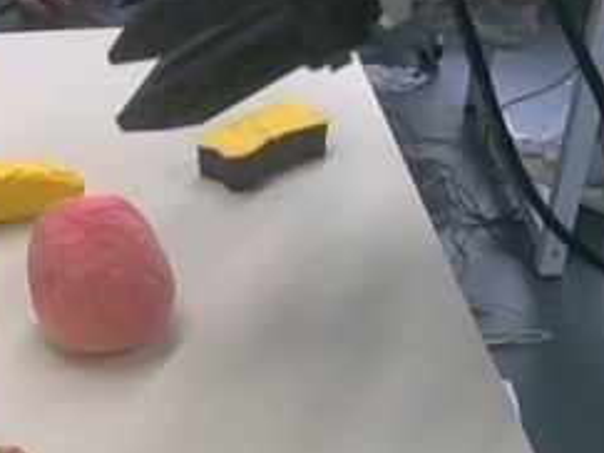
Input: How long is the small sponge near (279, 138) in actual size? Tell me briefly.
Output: About 7.5 centimetres, I think.
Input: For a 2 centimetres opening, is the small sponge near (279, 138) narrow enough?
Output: No.
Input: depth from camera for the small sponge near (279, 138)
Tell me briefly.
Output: 52.5 centimetres.
